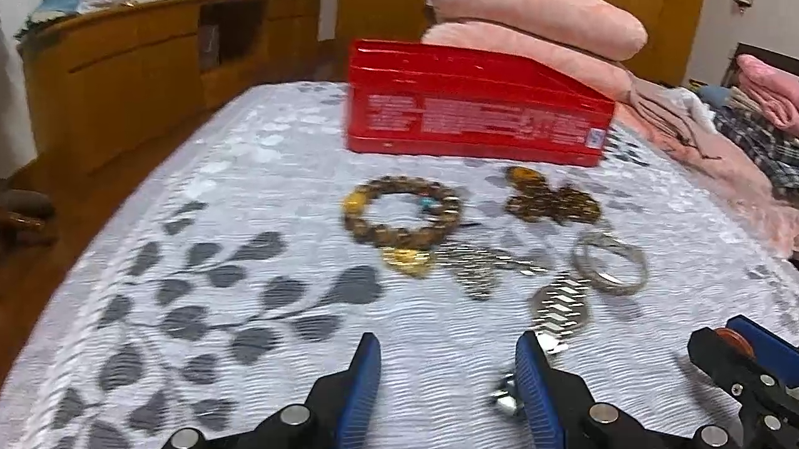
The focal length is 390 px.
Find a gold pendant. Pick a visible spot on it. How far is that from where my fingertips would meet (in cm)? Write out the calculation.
Where the fingertips would meet: at (447, 342), depth ≈ 13.1 cm
Gold pendant: at (415, 263), depth ≈ 18.8 cm
Forward = object depth − fingertip depth = 18.8 − 13.1 = 5.7 cm
Right of the fingertips ≈ -1.6 cm
Down from the fingertips ≈ -2.4 cm
Straight-line distance = √(forward² + right² + down²) = √(5.7² + (-1.6)² + (-2.4)²) = 6.4 cm
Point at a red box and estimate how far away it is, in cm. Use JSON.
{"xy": [418, 99], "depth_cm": 28.2}
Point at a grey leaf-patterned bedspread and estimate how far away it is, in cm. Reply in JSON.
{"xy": [227, 289], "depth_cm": 15.5}
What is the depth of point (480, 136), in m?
0.312
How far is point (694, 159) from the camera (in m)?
0.839
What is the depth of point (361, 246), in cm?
19.9
